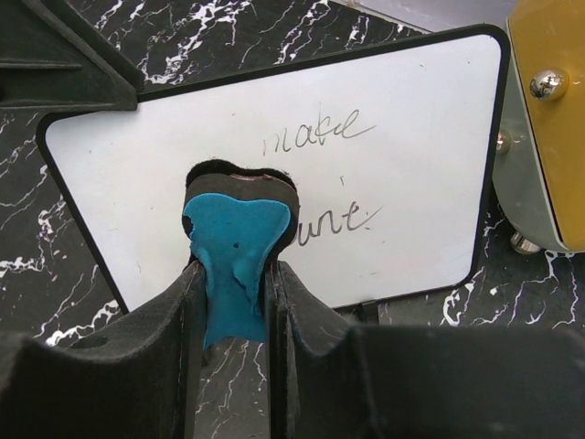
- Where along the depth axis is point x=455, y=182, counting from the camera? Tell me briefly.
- The camera sees point x=455, y=182 at a depth of 29.9 cm.
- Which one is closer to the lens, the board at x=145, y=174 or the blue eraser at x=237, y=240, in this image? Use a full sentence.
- Weighing the board at x=145, y=174 against the blue eraser at x=237, y=240 for camera distance, the nearer is the blue eraser.
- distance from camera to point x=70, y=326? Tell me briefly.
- The camera sees point x=70, y=326 at a depth of 37.6 cm.
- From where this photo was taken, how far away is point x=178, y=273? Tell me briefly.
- The depth of point x=178, y=273 is 32.0 cm.
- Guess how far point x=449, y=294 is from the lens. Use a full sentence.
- From the viewpoint of this photo, point x=449, y=294 is 37.8 cm away.
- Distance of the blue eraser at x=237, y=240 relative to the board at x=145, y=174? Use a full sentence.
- The board at x=145, y=174 and the blue eraser at x=237, y=240 sit about 17.0 cm from each other.
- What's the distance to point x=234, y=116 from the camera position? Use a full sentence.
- From the look of it, point x=234, y=116 is 24.5 cm from the camera.
